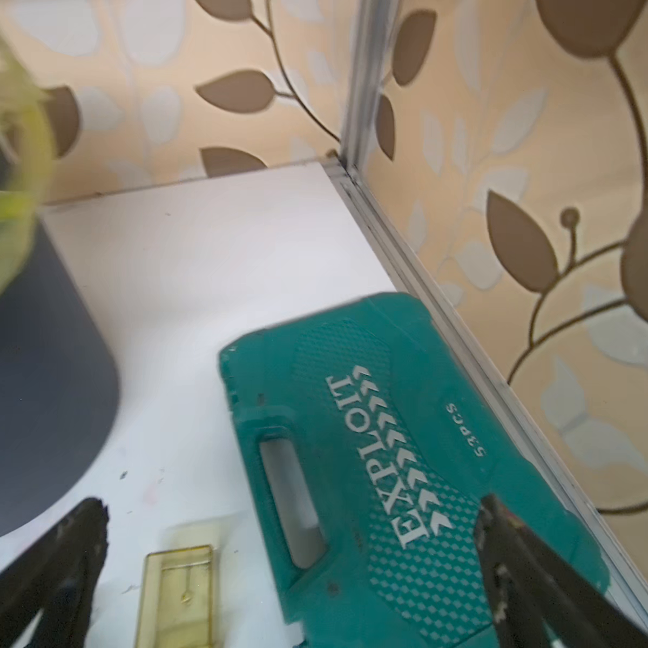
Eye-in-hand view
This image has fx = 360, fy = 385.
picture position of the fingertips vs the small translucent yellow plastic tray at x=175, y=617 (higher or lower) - higher
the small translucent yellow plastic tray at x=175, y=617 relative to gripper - left by 3.1 inches, down by 7.4 inches and forward by 2.8 inches
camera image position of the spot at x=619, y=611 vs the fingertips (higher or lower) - lower
